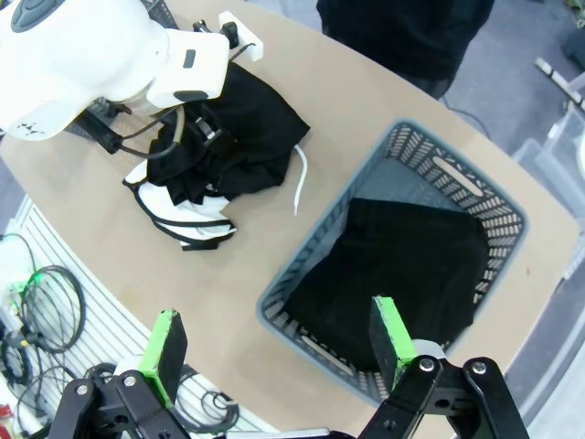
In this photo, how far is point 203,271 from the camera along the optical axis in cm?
51.4

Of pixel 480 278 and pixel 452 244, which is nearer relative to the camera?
pixel 480 278

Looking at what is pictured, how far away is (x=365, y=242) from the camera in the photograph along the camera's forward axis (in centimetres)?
45.1

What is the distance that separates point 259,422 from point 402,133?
611 mm

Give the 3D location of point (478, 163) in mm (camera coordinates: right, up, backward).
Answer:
(302, 104, -477)

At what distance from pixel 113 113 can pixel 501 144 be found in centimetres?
154.7

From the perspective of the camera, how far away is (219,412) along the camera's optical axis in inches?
24.65

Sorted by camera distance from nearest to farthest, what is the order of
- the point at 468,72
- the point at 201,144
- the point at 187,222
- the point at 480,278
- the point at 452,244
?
the point at 480,278
the point at 452,244
the point at 201,144
the point at 187,222
the point at 468,72

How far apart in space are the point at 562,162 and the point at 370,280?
1578mm

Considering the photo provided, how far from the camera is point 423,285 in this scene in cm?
36.4

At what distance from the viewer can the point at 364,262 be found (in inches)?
17.02

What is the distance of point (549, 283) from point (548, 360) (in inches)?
49.86

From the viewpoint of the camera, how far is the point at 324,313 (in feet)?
1.231

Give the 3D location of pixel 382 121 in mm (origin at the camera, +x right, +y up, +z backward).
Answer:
(144, 170, -501)

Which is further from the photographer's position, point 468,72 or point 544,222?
point 468,72

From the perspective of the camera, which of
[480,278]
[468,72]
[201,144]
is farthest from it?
[468,72]

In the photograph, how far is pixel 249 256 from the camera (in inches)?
19.98

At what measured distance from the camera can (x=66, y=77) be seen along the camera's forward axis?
0.176 metres

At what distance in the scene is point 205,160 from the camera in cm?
44.6

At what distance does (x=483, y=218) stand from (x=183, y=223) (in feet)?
1.464

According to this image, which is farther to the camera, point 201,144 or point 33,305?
point 33,305

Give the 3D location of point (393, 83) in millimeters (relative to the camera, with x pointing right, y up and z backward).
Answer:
(168, 240, -504)

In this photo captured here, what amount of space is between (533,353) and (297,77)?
5.265 feet
